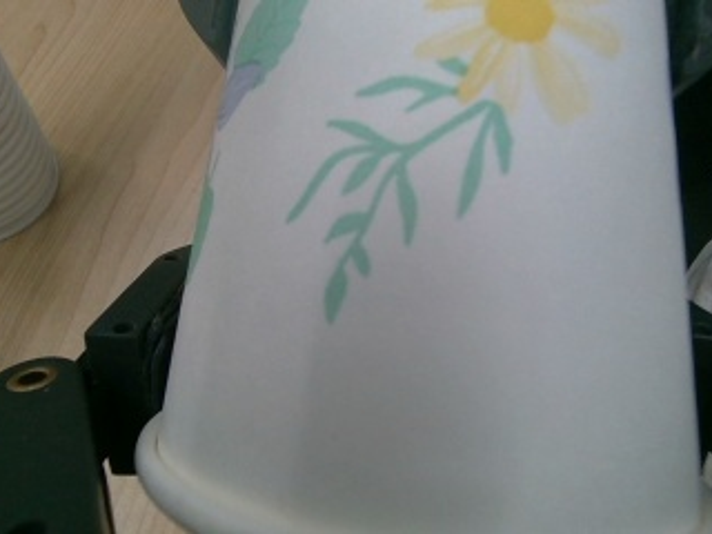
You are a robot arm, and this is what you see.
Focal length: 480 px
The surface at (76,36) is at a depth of 0.282 metres.
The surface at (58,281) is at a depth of 0.203 metres.
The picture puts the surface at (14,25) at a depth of 0.278 metres.
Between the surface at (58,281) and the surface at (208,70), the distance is 0.154 metres.
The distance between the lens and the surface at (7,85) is 0.182 metres.
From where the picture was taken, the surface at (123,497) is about 0.167 metres away.
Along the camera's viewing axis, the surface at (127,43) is 0.286 metres out.
